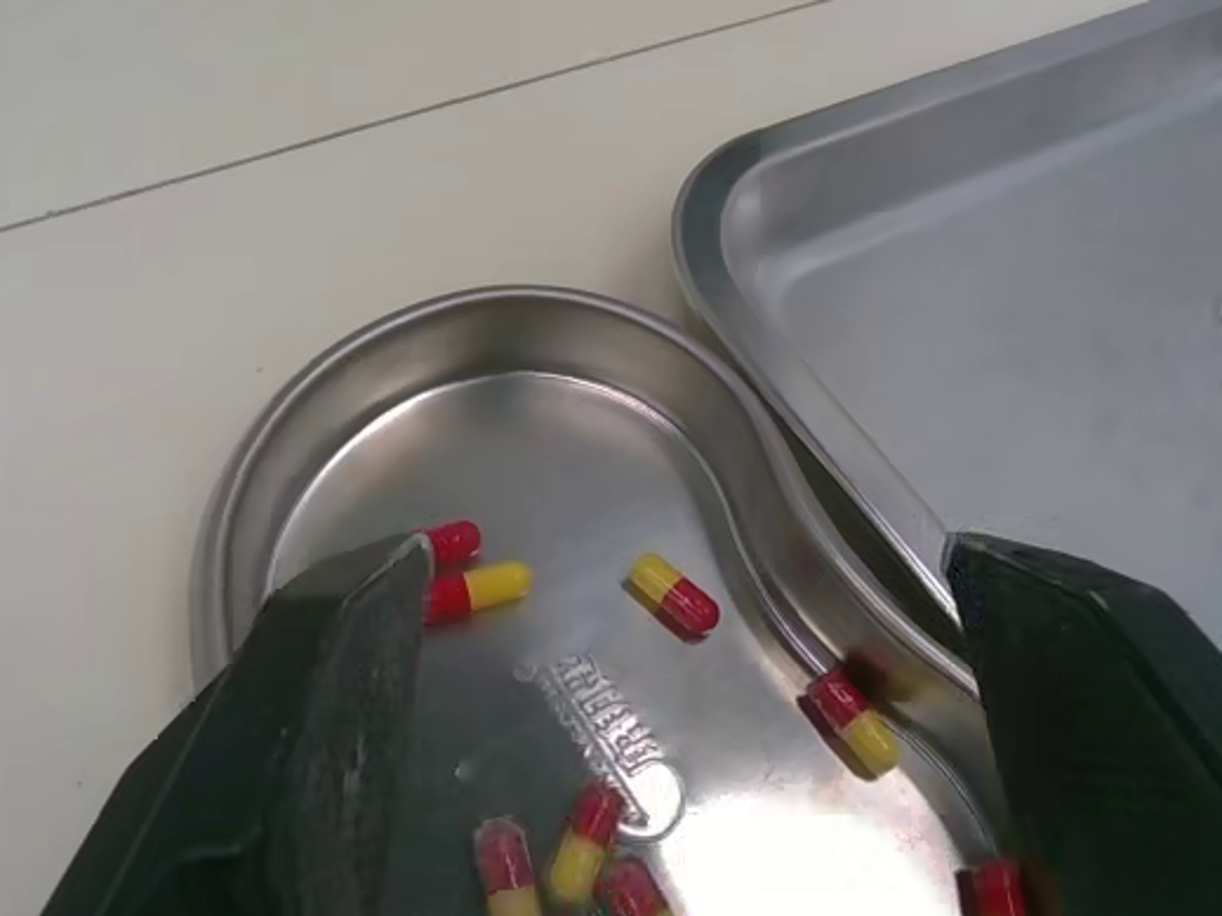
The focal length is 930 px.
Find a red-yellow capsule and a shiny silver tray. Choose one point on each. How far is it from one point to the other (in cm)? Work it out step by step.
Red-yellow capsule: at (660, 580), depth ≈ 18.2 cm
Shiny silver tray: at (559, 417), depth ≈ 19.8 cm
Gap across the image ≈ 3.9 cm
Depth gap = 19.8 - 18.2 = 1.6 cm
Straight-line distance = √(gap across the image² + depth gap²) = √(3.9² + 1.6²) = 4.2 cm
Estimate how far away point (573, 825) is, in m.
0.158
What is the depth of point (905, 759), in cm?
16.8
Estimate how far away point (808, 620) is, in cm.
17.9
